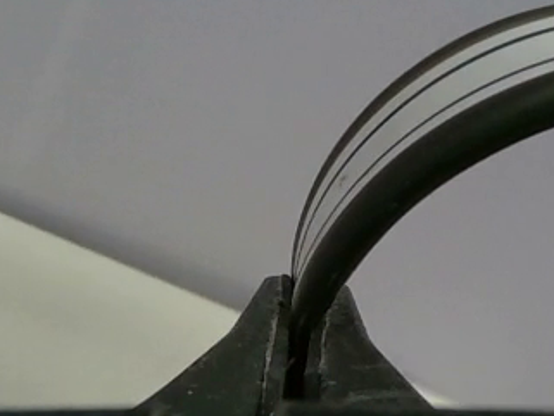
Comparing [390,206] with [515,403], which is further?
[515,403]

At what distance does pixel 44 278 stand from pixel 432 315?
14.15 inches

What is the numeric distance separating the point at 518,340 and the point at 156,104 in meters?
0.421

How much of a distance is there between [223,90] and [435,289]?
276 mm

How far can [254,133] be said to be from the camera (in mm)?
534

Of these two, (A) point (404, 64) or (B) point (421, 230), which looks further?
(B) point (421, 230)

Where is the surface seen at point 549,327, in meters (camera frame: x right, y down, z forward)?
(0.269, 0.118, 0.645)

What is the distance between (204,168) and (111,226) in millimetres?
121

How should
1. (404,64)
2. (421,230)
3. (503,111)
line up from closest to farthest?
(503,111), (404,64), (421,230)

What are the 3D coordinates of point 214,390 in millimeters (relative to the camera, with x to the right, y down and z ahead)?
(-8, 23, 87)

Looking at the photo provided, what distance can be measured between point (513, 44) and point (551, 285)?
55.1cm

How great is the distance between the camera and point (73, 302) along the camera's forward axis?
599 mm

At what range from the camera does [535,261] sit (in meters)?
0.589

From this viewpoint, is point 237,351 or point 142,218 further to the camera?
point 142,218

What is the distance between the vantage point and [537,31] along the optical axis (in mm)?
110

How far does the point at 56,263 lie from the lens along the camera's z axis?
0.616 m

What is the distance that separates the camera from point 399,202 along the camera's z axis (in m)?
0.104

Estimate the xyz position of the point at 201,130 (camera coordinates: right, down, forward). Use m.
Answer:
(-0.058, -0.060, 0.539)

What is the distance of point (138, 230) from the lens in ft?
2.057

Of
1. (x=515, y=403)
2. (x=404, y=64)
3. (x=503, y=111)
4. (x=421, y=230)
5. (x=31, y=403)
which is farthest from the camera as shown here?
(x=515, y=403)

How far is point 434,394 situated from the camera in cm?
74.1

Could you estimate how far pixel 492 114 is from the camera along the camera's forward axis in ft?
0.317

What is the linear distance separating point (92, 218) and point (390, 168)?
55.1cm
